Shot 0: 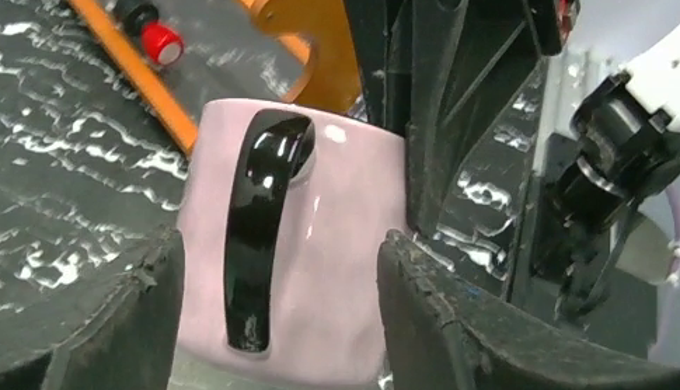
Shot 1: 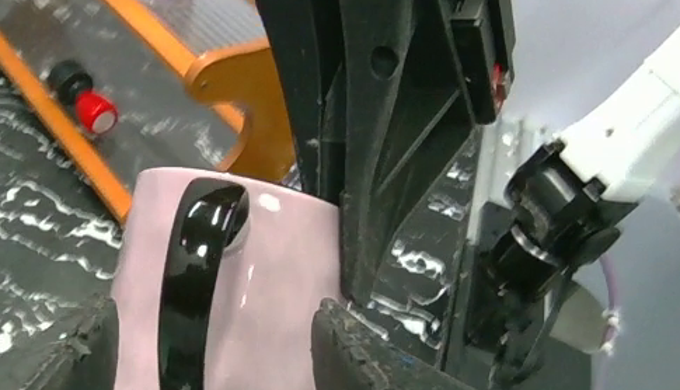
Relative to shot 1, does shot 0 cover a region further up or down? down
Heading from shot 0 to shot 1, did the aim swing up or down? up
